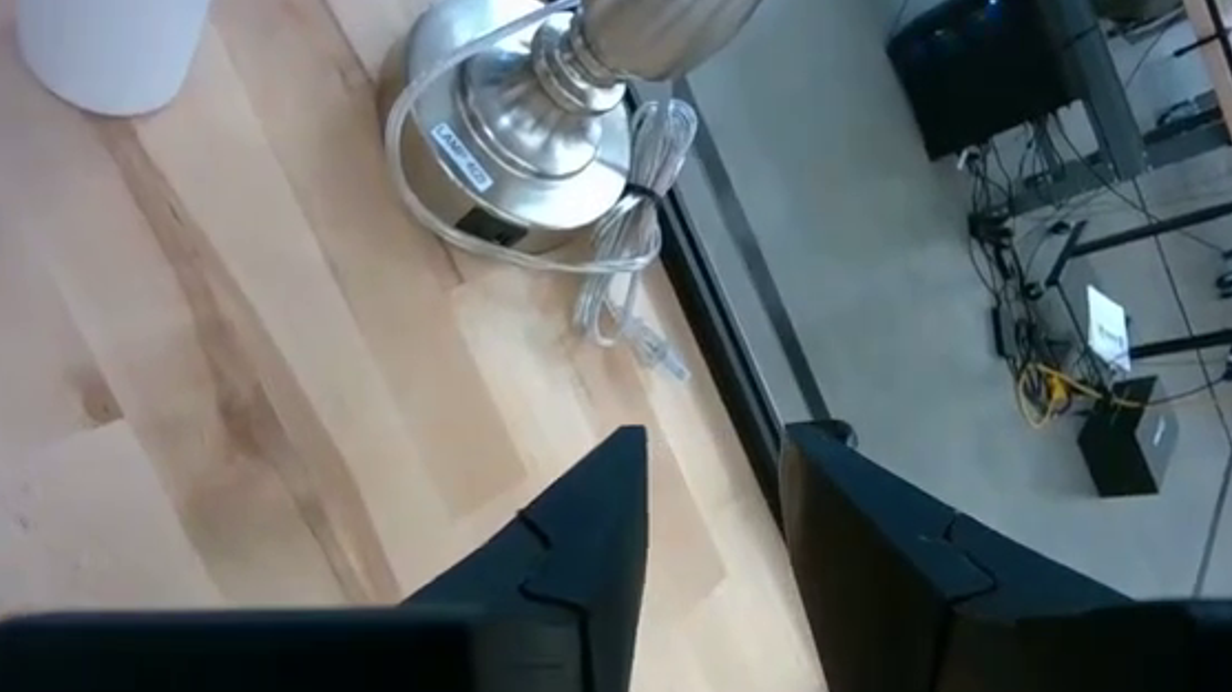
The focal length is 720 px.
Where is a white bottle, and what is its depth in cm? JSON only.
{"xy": [113, 1], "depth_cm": 21.0}
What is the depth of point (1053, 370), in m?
2.74
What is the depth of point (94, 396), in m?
0.24
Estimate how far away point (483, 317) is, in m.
0.35
